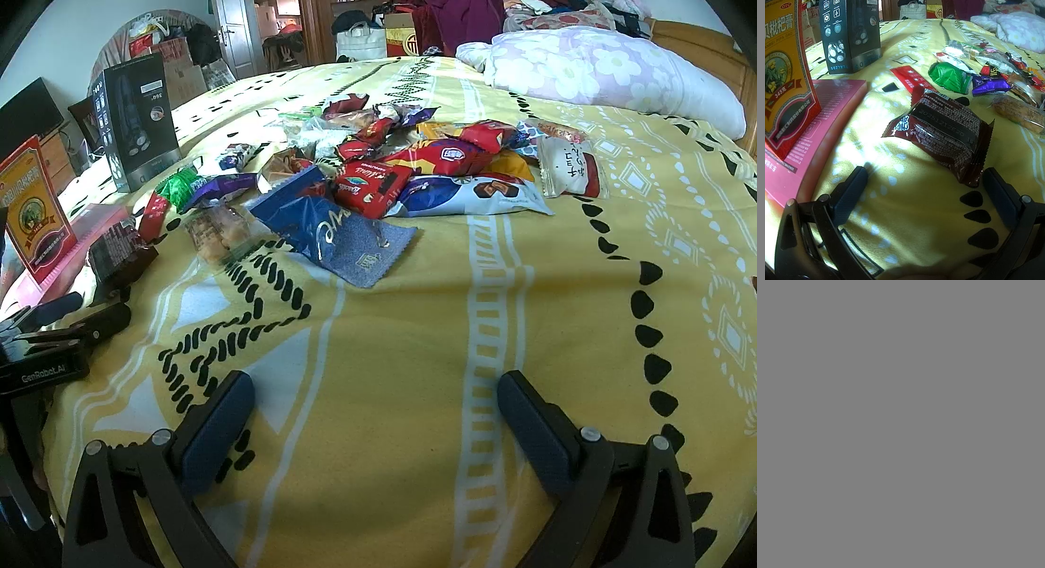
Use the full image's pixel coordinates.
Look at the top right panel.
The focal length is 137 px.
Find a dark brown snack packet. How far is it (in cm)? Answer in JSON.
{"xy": [942, 134], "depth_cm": 11.2}
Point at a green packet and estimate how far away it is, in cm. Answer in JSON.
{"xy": [949, 76], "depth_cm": 18.1}
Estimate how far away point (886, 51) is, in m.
0.29
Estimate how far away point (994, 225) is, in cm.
7.6
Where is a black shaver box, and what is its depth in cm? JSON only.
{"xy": [849, 30], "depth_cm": 15.4}
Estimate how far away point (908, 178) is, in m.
0.10
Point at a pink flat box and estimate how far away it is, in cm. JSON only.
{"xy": [813, 132], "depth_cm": 10.7}
